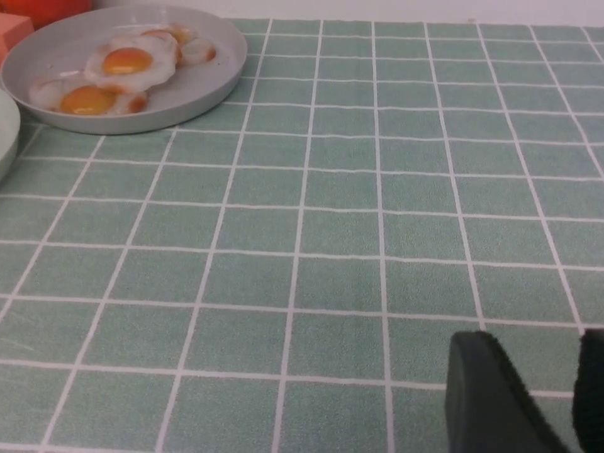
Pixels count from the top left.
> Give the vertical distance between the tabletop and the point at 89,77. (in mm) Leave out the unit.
16
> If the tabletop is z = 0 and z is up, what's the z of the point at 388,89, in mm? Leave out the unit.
0
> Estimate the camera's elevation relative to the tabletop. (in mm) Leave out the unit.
226
